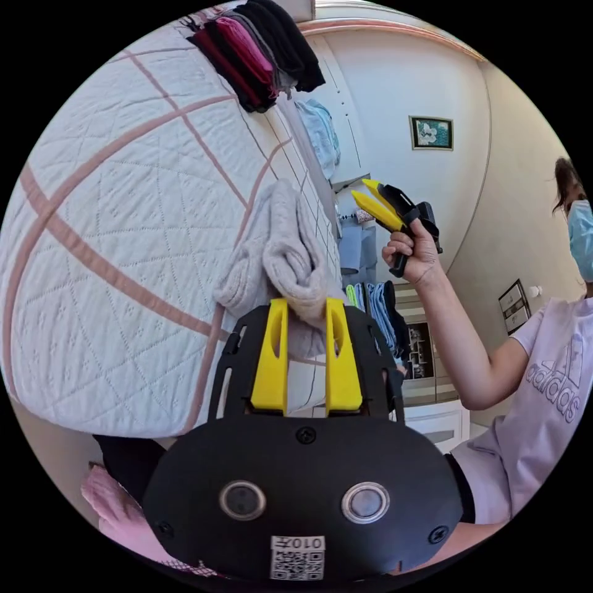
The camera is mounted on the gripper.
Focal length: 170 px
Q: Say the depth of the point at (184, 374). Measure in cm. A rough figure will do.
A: Maybe 12 centimetres.
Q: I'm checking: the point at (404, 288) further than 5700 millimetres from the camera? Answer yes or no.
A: no
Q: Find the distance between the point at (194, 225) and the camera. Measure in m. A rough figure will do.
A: The point at (194, 225) sits about 0.14 metres away.
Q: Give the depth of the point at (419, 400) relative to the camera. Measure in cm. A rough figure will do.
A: That's 279 centimetres.
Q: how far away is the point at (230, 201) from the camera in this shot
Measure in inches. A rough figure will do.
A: Depth: 8 inches.
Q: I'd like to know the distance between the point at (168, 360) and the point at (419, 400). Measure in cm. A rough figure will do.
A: 427 centimetres
